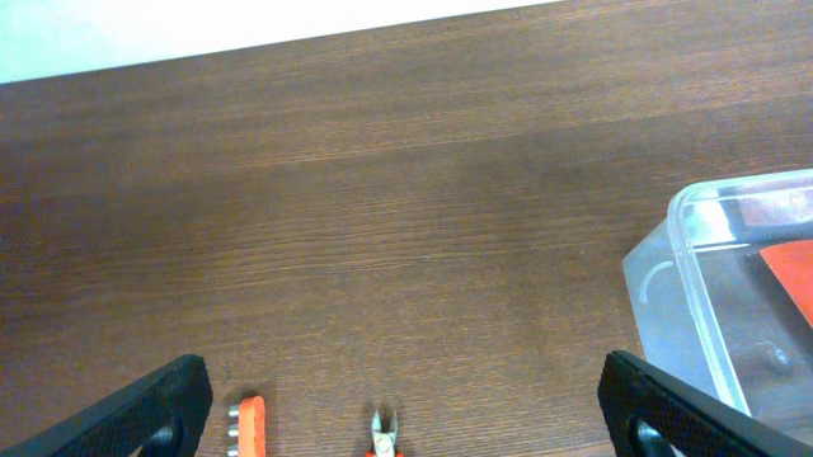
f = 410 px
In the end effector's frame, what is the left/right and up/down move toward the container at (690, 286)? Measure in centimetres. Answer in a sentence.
Move 14.2 centimetres right and 4.3 centimetres down.
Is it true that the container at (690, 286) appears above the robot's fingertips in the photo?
Yes.
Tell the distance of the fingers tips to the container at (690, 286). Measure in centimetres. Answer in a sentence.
That's about 18.0 centimetres.
